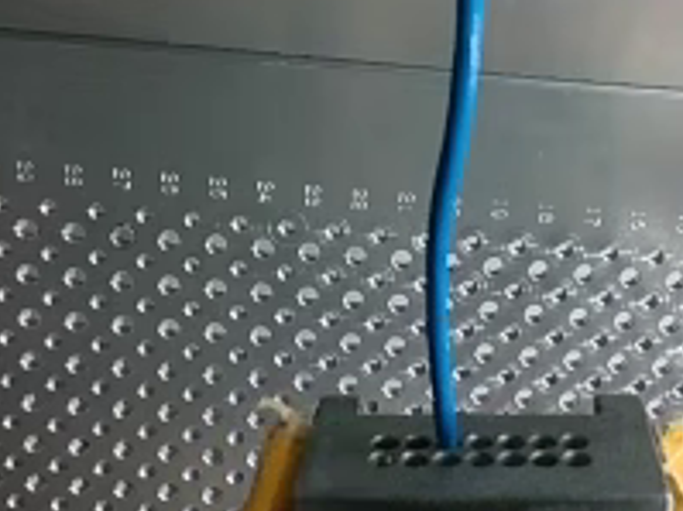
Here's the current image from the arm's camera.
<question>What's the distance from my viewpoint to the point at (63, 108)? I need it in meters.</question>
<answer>0.448</answer>
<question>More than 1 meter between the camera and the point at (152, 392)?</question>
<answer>No.</answer>
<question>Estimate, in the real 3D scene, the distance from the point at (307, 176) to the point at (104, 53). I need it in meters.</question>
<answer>0.094</answer>
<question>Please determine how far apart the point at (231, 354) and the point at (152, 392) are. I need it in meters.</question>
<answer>0.042</answer>
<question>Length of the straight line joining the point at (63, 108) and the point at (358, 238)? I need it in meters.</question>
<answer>0.132</answer>
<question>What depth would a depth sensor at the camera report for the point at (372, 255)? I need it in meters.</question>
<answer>0.449</answer>
